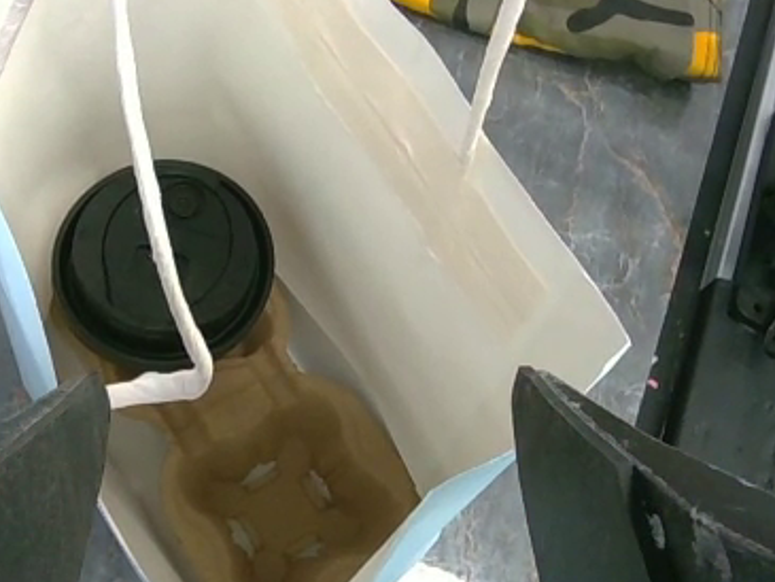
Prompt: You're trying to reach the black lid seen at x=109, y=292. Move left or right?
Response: Left

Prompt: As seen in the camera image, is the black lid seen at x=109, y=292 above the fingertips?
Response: Yes

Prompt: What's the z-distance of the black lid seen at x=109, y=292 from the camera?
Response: ~31.3 cm

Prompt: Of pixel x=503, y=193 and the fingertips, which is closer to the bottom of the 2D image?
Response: The fingertips

